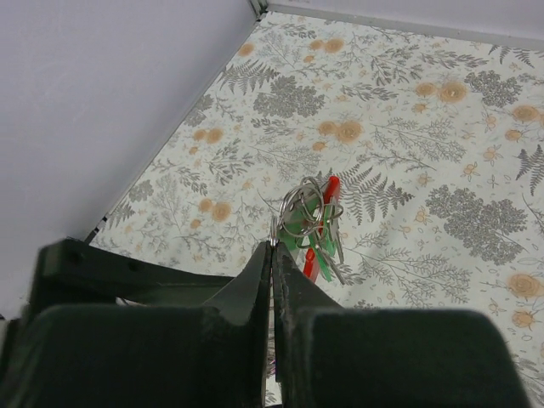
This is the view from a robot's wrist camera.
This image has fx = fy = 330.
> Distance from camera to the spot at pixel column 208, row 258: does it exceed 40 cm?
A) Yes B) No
A
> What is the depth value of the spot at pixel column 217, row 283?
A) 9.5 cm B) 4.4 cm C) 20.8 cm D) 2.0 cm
C
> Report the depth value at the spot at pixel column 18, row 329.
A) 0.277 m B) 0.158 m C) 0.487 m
B
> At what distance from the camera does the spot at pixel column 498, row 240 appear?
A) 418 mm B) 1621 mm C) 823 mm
A
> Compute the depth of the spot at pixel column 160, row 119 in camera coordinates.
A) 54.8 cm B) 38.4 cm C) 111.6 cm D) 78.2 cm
D
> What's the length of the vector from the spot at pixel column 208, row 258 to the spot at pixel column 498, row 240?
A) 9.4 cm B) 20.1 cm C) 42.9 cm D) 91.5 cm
C
